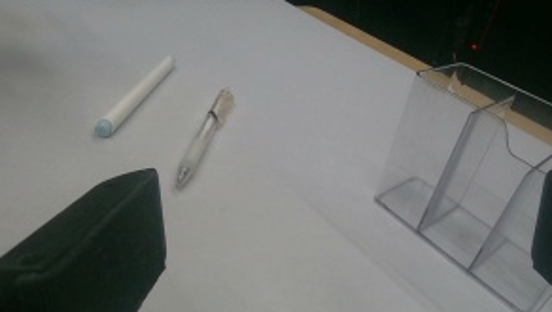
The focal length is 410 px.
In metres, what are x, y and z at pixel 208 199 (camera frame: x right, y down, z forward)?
(-0.044, 0.029, 0.277)

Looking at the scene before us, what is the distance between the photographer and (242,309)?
212mm

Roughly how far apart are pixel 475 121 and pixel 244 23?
432 millimetres

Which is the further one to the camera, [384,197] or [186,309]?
[384,197]

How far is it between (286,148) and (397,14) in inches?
63.14

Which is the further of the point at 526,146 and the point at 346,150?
the point at 346,150

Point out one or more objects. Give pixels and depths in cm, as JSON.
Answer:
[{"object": "organiser", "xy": [507, 180], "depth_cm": 21.6}]

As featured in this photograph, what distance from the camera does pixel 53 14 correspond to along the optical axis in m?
0.502

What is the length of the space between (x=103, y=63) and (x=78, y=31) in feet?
0.291

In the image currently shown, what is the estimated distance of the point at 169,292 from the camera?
8.42 inches

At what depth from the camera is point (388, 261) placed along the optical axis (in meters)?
0.253

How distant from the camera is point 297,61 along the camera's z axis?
1.660ft

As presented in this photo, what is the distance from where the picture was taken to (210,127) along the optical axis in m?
0.341

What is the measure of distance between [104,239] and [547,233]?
3.36 inches

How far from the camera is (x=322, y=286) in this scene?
0.756ft

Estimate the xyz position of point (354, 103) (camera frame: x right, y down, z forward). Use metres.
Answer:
(0.084, -0.056, 0.434)

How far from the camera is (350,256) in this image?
0.253 metres

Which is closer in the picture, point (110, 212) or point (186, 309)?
point (110, 212)
